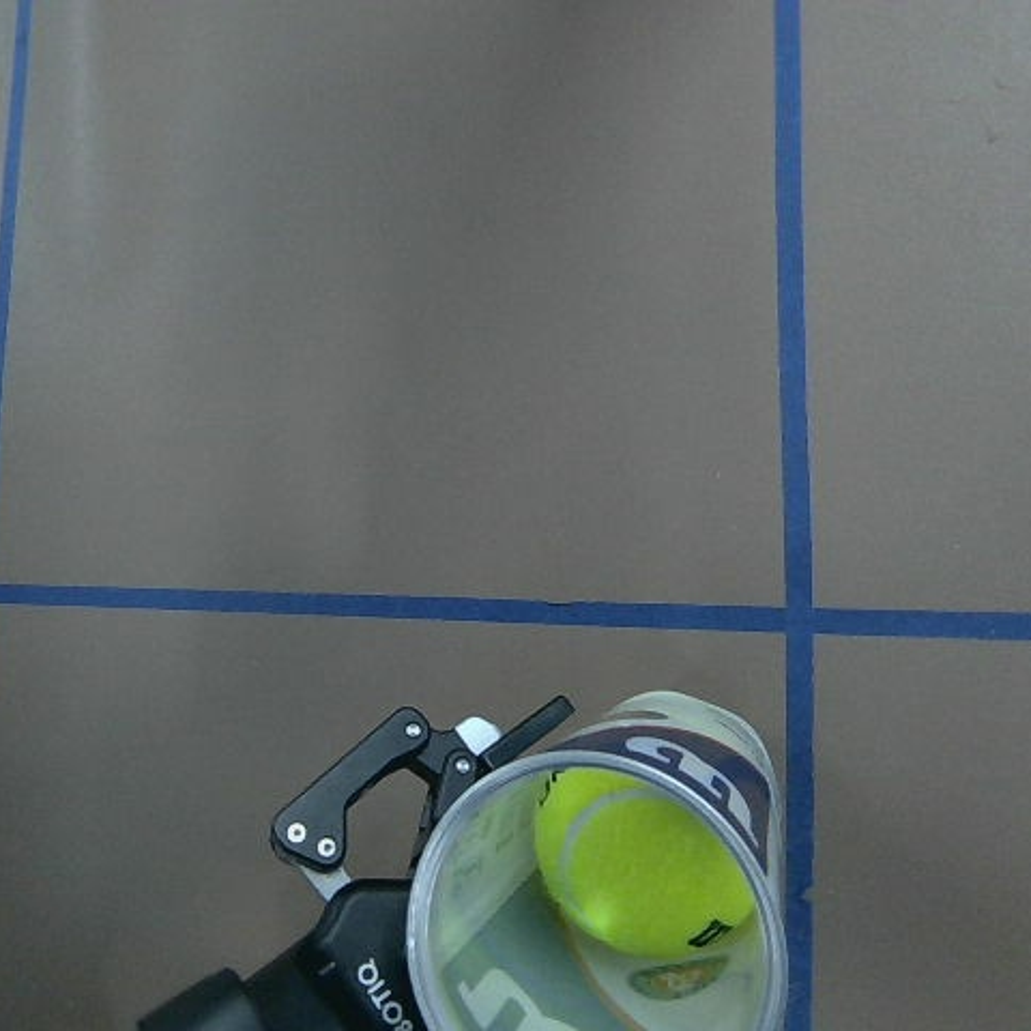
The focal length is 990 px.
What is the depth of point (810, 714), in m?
0.38
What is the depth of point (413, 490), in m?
0.44
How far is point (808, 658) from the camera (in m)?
0.38
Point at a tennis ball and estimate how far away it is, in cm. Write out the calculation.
Location: (634, 868)
Edges: (537, 811), (732, 928)
Size in pixels = √((732 − 537)² + (928 − 811)²) = 227 px
Physical size ≈ 6.1 cm
Depth = focal length × physical size ÷ size in pixels = 990 × 6.1 ÷ 227 = 26.6 cm
